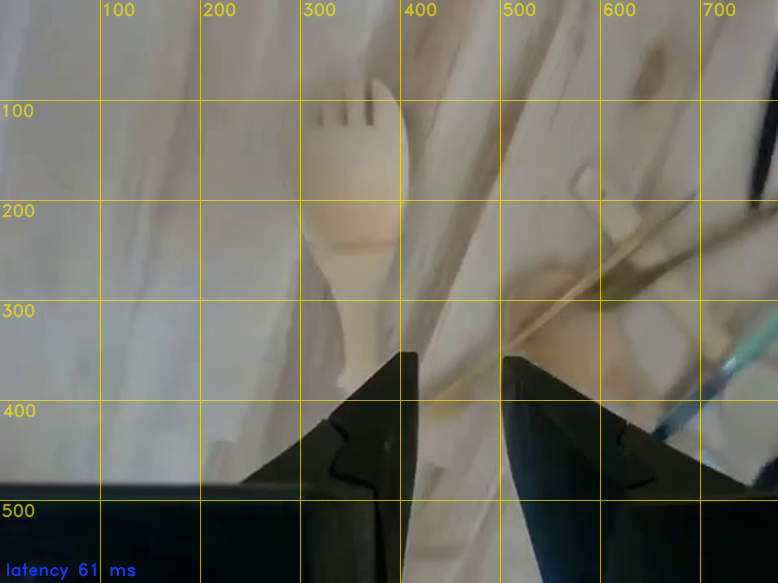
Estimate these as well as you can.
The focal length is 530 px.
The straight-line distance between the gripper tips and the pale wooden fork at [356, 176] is 18.0 centimeters.
